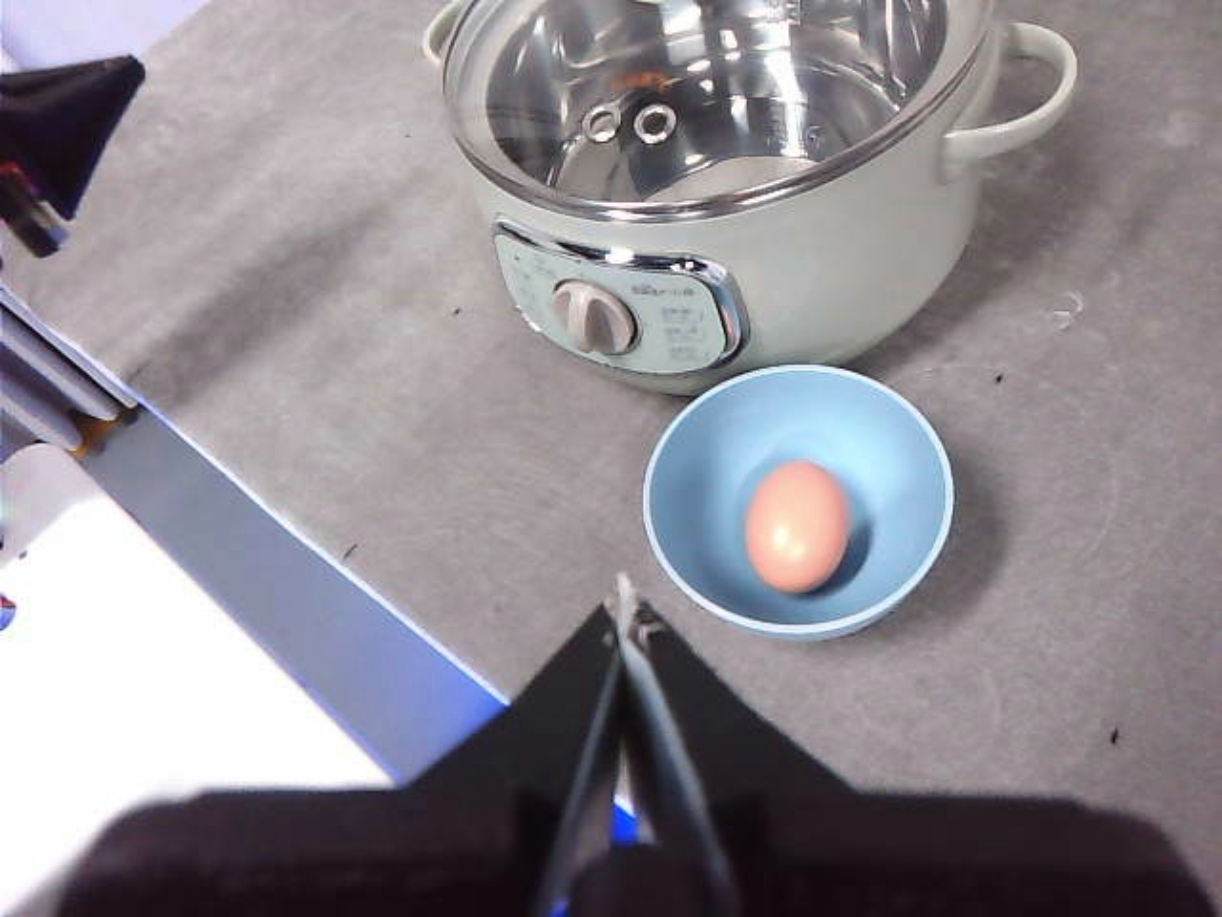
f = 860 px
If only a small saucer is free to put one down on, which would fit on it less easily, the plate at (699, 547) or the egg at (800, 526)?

The plate

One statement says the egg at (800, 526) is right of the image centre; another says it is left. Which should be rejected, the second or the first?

The second

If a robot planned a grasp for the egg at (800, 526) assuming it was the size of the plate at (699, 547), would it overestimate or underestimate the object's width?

Overestimate

